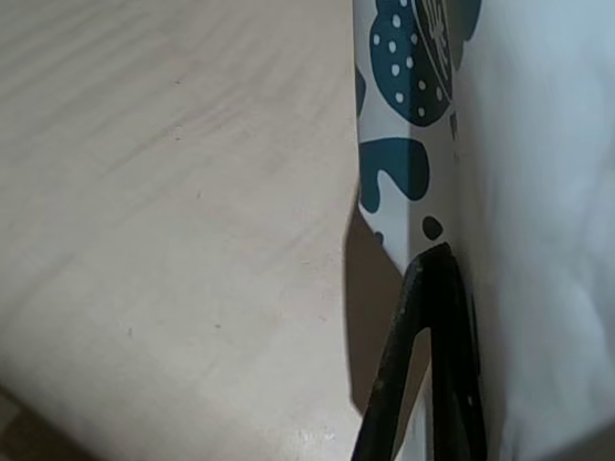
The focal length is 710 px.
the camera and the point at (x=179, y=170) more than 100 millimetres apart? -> yes
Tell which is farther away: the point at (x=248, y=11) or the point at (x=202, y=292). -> the point at (x=248, y=11)
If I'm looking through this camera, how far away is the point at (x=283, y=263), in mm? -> about 238 millimetres
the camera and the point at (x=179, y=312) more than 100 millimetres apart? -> yes
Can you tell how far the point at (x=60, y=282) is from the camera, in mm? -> about 237 millimetres
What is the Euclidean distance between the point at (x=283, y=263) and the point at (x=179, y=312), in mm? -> about 36 millimetres
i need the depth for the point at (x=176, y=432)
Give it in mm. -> about 213 millimetres
